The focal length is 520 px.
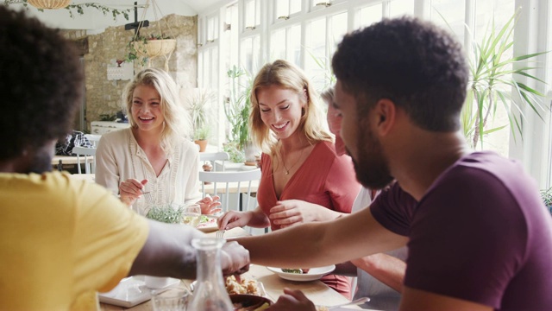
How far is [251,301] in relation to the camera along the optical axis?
130 cm

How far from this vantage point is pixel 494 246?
80 cm

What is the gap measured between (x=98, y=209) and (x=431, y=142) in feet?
2.06

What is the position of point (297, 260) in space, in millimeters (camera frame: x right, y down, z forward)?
(60, 299, 1487)

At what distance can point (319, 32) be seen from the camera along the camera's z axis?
5375mm

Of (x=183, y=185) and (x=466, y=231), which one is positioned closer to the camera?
(x=466, y=231)

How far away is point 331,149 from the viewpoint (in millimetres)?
2391

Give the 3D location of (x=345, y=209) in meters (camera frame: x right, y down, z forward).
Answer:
(0.31, 0.24, 2.30)

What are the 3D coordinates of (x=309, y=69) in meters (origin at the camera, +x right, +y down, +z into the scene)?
(0.35, -0.91, 5.52)

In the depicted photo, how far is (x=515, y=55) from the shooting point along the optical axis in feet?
8.88

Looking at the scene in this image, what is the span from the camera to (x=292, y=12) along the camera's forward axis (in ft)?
19.7

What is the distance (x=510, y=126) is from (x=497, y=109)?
258 mm

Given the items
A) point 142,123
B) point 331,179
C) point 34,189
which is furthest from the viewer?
point 142,123

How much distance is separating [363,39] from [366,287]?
3.51ft

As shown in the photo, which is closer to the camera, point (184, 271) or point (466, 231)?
point (466, 231)

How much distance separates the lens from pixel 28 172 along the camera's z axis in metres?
0.81

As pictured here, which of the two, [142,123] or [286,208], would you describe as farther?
[142,123]

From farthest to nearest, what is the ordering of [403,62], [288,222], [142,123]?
[142,123] > [288,222] > [403,62]

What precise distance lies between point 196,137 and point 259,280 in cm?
630

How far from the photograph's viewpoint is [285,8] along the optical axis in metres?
6.18

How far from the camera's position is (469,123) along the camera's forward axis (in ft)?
8.61

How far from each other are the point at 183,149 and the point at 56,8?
14.4 feet

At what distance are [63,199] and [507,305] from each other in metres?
0.72
